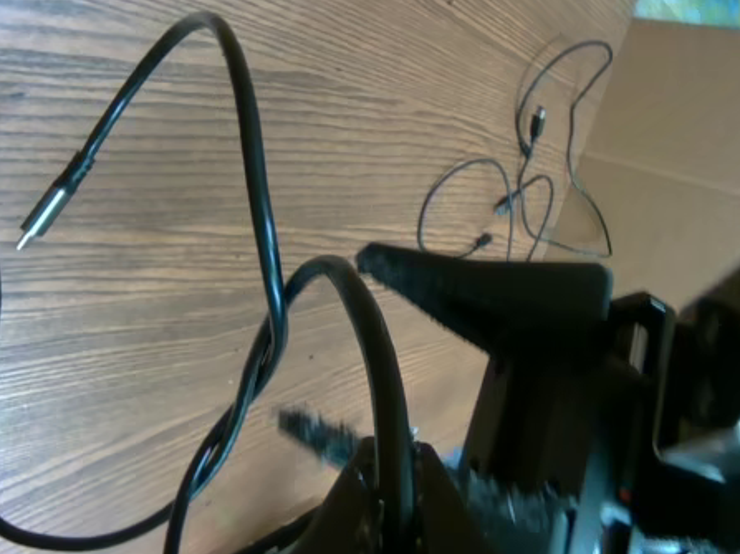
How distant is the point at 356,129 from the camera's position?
0.459 metres

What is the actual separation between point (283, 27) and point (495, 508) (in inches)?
13.35

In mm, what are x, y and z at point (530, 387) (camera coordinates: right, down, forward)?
(59, 41, 194)

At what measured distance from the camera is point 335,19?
0.396 m

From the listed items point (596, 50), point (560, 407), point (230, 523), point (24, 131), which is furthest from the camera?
point (596, 50)

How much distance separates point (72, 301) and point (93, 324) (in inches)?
0.94

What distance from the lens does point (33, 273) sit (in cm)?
31.5

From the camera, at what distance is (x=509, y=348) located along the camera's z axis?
0.199 meters

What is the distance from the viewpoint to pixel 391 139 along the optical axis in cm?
49.7

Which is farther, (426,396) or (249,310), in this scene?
(426,396)

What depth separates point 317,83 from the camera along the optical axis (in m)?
0.408

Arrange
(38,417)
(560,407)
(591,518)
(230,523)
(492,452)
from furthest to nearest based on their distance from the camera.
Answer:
(230,523) → (38,417) → (492,452) → (560,407) → (591,518)

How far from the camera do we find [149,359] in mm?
397

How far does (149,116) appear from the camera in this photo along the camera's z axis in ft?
1.071

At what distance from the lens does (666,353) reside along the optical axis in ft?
0.527

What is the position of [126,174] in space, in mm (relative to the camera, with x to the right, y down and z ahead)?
(-145, -62, 331)

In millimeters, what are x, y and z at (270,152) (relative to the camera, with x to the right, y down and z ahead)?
(-73, -92, 403)

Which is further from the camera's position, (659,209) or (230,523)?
(659,209)

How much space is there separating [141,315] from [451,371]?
52.8 centimetres

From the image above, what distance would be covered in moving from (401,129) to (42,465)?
0.385m

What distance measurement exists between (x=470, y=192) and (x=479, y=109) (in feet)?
0.329

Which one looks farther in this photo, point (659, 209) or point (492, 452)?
point (659, 209)

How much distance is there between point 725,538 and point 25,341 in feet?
1.161
